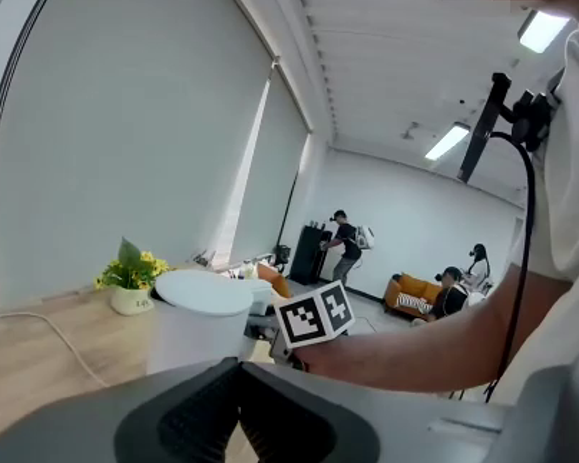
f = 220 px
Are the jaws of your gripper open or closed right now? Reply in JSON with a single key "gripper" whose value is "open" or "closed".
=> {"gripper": "closed"}
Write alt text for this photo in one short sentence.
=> A tilted wrist-camera view of a bright room with a potted plant with yellow flowers on a wooden surface and people working in the background.
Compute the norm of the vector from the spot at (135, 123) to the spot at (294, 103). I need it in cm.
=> About 234.7 centimetres apart.
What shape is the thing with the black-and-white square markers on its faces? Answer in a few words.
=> A cube
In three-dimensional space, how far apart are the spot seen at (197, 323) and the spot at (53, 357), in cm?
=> It's about 37.0 centimetres.
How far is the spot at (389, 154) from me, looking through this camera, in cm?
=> Estimated at 416.7 centimetres.
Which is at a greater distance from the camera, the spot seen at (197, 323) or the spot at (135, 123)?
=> The spot at (135, 123).
